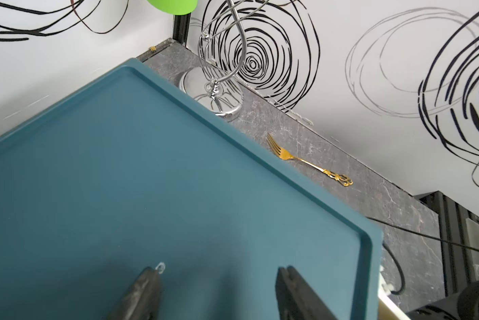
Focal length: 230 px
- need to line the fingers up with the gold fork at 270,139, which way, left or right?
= right
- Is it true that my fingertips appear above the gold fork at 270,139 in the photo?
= no
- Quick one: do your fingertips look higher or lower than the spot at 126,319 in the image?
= higher
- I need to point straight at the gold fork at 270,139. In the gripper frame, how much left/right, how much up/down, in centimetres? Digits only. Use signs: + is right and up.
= 11.1, -11.4
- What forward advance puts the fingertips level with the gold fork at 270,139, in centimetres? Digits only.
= 37.0
